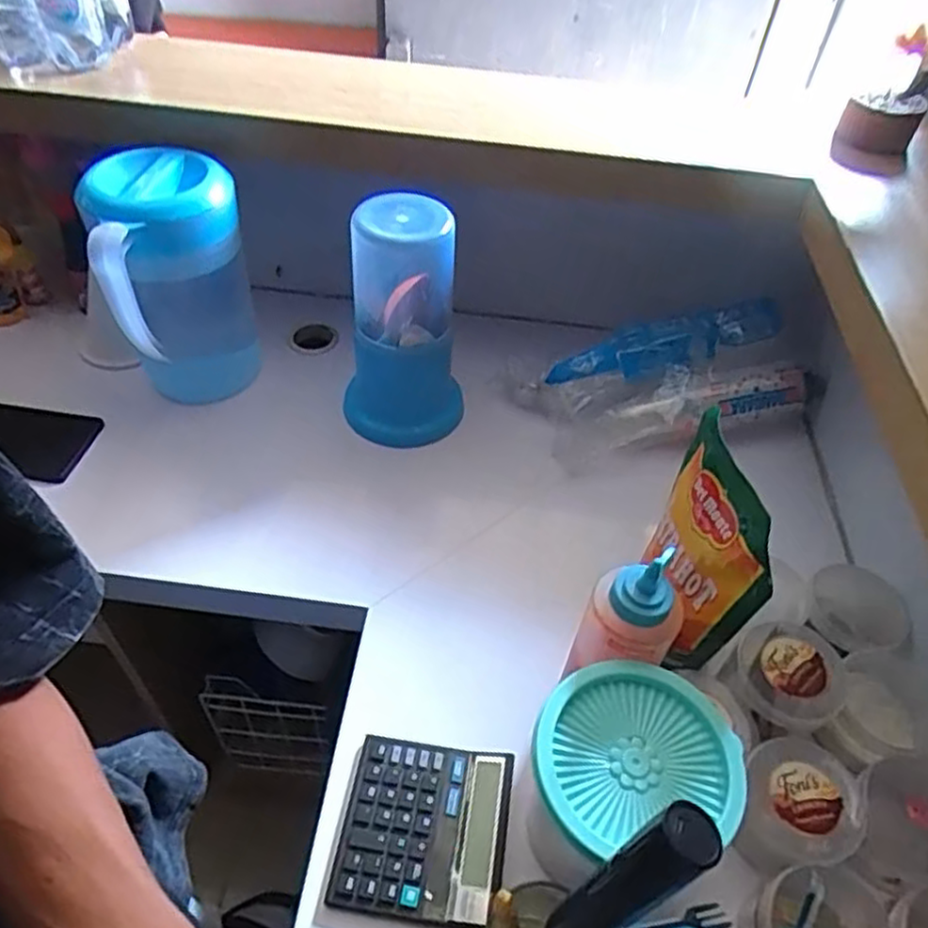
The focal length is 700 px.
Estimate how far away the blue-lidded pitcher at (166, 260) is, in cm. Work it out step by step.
Edges: (146, 147), (190, 404)
Real size ≈ 29.6 cm
Size in pixels = √((190 − 146)² + (404 − 147)²) = 261 px
Distance from the camera = focal length × real size / size in pixels = 700 × 29.6 / 261 = 79.4 cm
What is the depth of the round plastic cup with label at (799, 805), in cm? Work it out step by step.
Edges: (774, 738), (774, 874)
Real size ≈ 10.9 cm
Size in pixels = 874 − 738 = 136 px
Distance from the camera = focal length × real size / size in pixels = 700 × 10.9 / 136 = 56.1 cm
